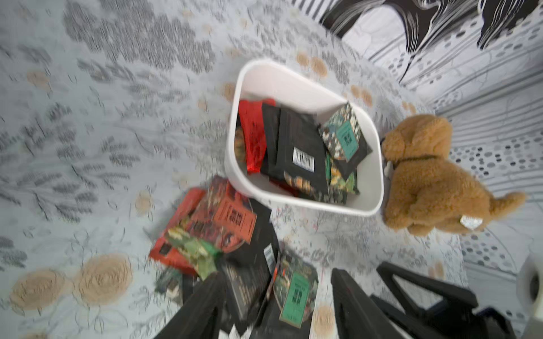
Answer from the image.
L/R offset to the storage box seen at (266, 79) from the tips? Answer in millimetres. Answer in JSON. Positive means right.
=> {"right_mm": -11}
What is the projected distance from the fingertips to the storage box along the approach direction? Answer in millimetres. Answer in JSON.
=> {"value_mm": 216}
